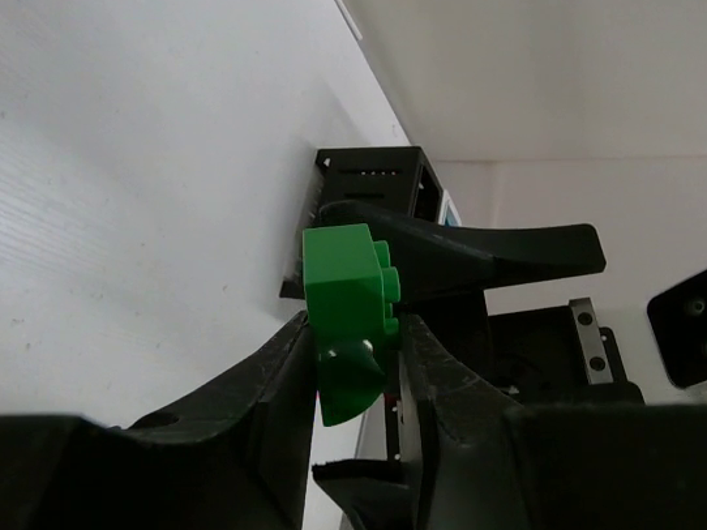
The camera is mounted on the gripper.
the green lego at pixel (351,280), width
0.022 m
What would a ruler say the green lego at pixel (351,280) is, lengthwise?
0.051 m
